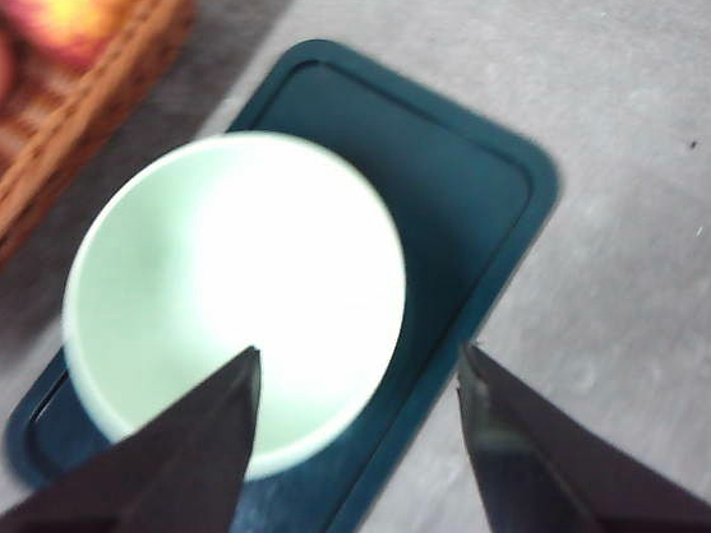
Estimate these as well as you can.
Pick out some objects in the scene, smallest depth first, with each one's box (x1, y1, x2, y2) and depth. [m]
- light green bowl: [63, 133, 405, 479], 0.269 m
- dark teal tray: [6, 41, 557, 533], 0.283 m

